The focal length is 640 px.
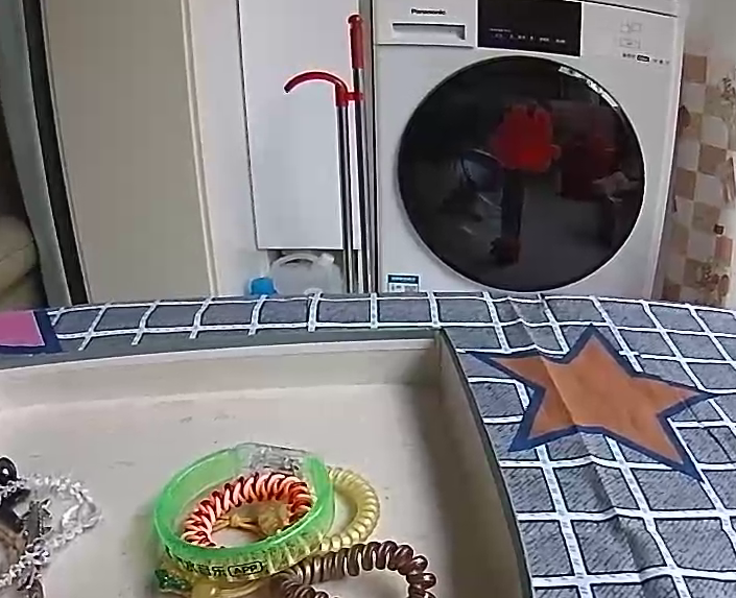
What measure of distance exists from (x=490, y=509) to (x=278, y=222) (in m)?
1.207

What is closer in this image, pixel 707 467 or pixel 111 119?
pixel 707 467

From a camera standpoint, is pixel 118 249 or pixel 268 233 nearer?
pixel 118 249

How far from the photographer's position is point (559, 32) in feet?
3.717

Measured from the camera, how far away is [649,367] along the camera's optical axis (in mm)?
397

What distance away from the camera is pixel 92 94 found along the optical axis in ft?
3.247

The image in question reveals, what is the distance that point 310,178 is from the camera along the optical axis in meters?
1.354

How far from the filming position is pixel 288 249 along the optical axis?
1.428m

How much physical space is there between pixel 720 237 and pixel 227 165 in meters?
1.045

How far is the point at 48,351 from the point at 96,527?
0.741 ft

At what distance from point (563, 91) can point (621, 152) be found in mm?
168

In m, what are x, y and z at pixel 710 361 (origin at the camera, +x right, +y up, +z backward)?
(0.241, -0.031, -0.409)

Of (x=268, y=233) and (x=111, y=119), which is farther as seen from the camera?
(x=268, y=233)

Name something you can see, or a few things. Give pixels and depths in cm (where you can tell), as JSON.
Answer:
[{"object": "clear bead bracelet", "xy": [55, 512]}, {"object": "green bangle", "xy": [248, 512]}, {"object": "brown coil hair tie", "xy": [369, 591]}, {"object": "yellow coil", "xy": [358, 499], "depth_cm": 26.7}]

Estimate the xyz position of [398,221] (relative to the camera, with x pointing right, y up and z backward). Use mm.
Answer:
(61, 161, -1320)

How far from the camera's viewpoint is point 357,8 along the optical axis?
1.189m

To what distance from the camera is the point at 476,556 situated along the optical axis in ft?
0.789

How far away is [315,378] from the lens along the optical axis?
14.55 inches
